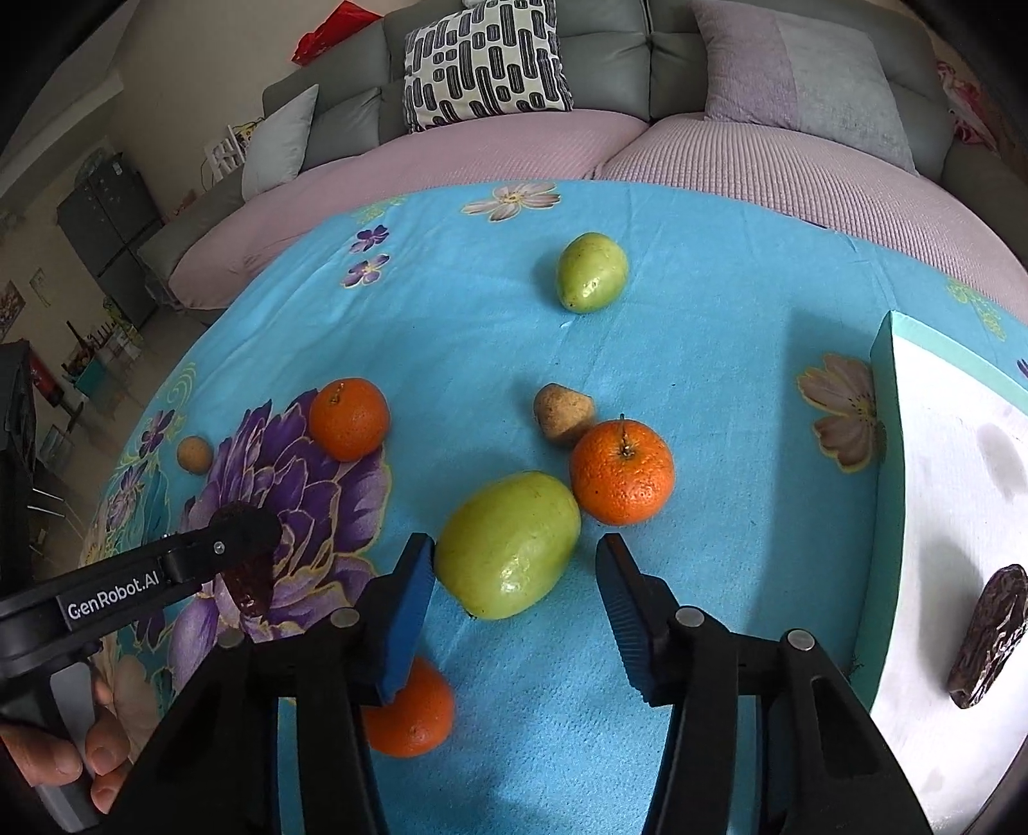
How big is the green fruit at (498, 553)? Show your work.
Actual span ~ 4.6 cm
Edge pixels: (453, 595), (569, 490)
Apparent span = sqrt((569 - 453)**2 + (595 - 490)**2) = 156 px
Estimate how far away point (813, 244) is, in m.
0.190
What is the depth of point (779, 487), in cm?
11.9
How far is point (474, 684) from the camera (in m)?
0.108
